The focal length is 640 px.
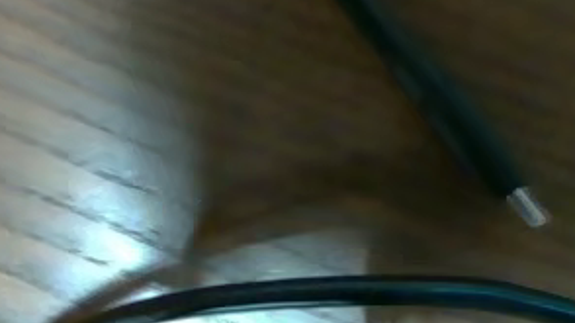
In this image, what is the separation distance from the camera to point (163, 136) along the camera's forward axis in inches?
3.99

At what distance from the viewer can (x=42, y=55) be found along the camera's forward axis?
0.099 m

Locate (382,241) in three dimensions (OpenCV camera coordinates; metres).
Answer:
(0.015, 0.013, 0.105)

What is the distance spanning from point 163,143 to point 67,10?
0.025 meters

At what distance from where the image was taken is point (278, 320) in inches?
4.30

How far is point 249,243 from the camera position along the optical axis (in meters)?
0.106

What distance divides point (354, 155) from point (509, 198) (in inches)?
1.00

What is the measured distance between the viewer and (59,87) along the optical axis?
0.328 feet

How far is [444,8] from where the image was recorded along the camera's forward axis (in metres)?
0.095

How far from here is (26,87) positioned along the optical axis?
0.100 m

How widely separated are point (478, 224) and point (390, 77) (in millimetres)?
28

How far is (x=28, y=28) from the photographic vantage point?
9.8cm

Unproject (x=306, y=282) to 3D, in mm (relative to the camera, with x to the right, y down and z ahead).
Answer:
(3, 20, 107)

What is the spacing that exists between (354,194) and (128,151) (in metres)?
0.037

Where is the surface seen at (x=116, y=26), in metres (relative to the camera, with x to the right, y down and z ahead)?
(-0.027, -0.021, 0.097)

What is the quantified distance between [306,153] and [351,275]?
0.022 m

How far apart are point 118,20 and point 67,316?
0.173 ft

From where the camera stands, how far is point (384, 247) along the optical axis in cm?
10.5
